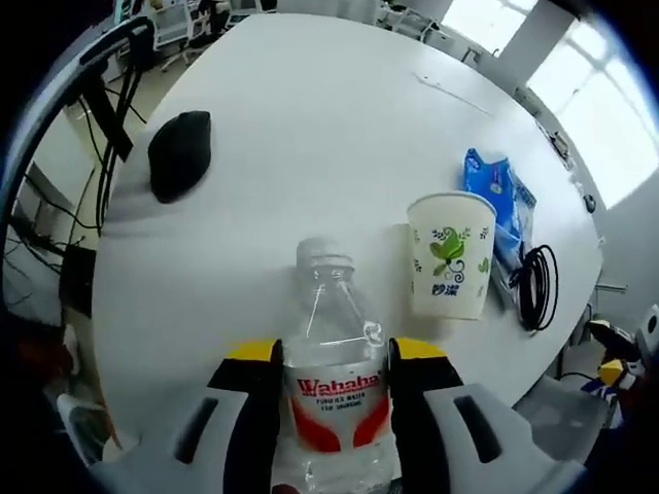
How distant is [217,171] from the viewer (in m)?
0.160

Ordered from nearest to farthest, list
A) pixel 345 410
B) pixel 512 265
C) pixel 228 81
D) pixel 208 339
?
pixel 345 410 → pixel 208 339 → pixel 512 265 → pixel 228 81

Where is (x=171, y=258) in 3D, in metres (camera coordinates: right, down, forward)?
(-0.122, 0.010, 0.128)

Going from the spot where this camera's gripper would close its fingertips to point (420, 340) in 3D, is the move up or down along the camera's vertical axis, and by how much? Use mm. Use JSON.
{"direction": "down", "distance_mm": 24}

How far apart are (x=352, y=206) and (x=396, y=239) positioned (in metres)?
0.046

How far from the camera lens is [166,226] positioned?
134 millimetres

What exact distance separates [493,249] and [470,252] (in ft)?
0.320

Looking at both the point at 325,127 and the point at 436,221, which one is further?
the point at 325,127

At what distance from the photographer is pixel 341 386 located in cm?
8.1

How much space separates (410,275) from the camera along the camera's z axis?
16.6 centimetres

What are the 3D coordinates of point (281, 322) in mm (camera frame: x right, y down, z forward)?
(-36, 51, 134)

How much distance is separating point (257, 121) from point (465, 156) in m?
0.243

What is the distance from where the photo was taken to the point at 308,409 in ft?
0.261

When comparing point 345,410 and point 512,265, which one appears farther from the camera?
point 512,265

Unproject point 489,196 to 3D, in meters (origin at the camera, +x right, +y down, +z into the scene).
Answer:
(0.177, -0.056, 0.200)

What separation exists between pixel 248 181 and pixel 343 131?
0.115 meters

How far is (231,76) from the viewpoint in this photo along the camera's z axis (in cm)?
21.5

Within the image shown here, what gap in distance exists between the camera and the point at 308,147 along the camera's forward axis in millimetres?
189

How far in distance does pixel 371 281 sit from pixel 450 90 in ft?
1.662

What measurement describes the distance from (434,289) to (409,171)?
13.8cm

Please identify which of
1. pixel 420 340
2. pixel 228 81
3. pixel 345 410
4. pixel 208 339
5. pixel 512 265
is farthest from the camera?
pixel 228 81

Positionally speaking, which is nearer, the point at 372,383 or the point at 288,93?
the point at 372,383

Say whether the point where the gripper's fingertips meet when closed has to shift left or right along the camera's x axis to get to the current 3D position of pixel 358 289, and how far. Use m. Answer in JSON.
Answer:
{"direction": "right", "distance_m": 0.019}

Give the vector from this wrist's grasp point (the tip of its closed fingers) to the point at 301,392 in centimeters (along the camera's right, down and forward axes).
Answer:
(-1.3, 1.8, -4.1)

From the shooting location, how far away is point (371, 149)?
0.679ft

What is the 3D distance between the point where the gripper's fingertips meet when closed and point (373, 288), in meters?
0.048

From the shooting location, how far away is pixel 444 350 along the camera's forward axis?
151 mm
